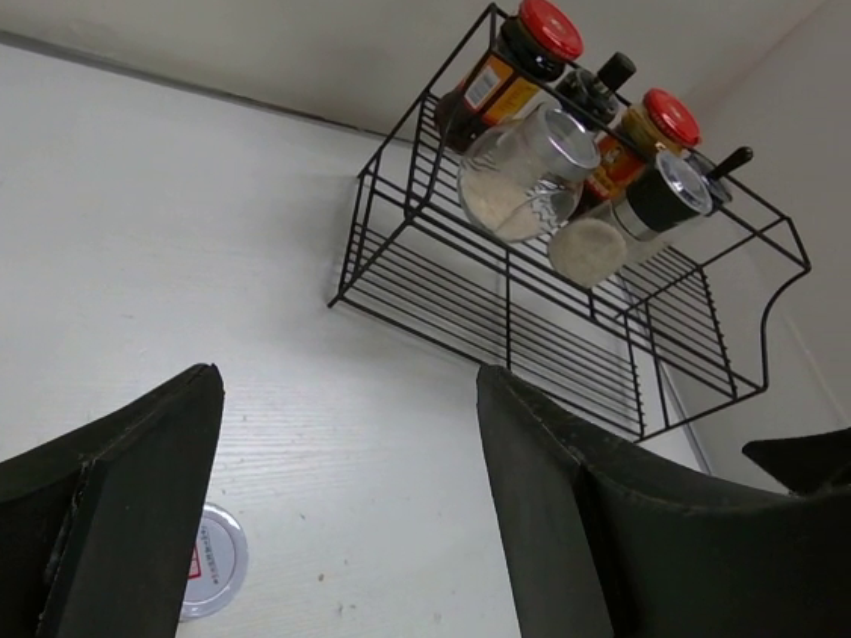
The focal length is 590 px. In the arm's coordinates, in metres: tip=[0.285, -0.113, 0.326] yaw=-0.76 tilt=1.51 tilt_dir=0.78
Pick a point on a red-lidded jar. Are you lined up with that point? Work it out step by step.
Red-lidded jar: pixel (540, 38)
Spot straight below the gripper: (119, 585)
Gap right in the image ≈ 0.184 m
Gap up in the image ≈ 0.374 m
Image right, in the arm's axes = (cos(yaw), sin(yaw)) = (cos(-0.76), sin(-0.76)) = (0.725, -0.689)
Image up, in the arm's axes = (-sin(yaw), cos(yaw)) = (0.689, 0.725)
Move = gap right × image right + gap up × image up = 0.184 × (0.725, -0.689) + 0.374 × (0.689, 0.725) = (0.391, 0.144) m
New position = tip + move = (0.285, -0.113) + (0.391, 0.144) = (0.676, 0.031) m
Distance to move = √(0.391² + 0.144²) = 0.417 m
Lined up (within 0.02 m)? 0.417 ≥ 0.02, so no
